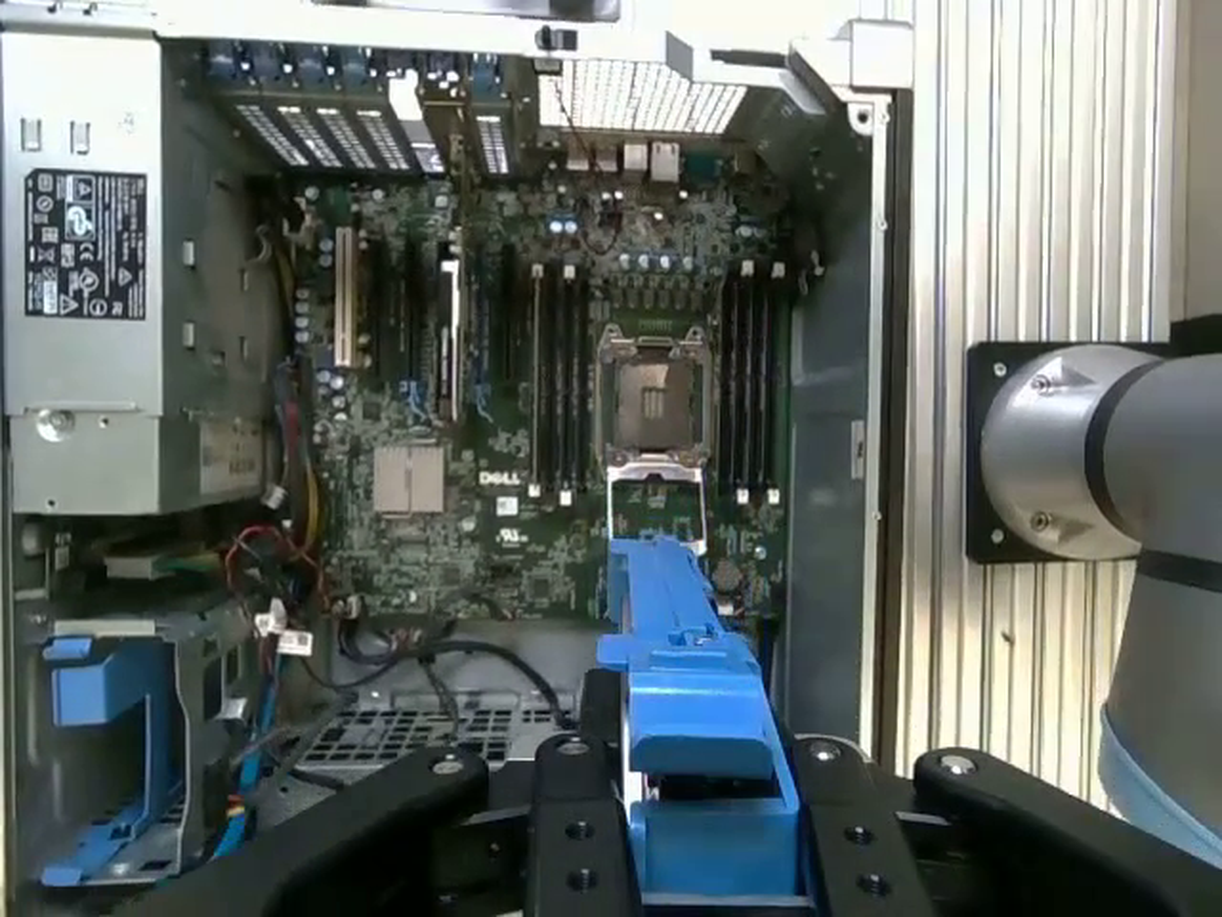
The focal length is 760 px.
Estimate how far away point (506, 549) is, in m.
0.502
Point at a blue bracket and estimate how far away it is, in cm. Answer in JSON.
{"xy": [701, 721], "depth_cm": 10.7}
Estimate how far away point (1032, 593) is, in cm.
56.2
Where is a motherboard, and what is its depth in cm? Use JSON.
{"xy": [545, 363], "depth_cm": 49.4}
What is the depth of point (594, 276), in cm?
49.6
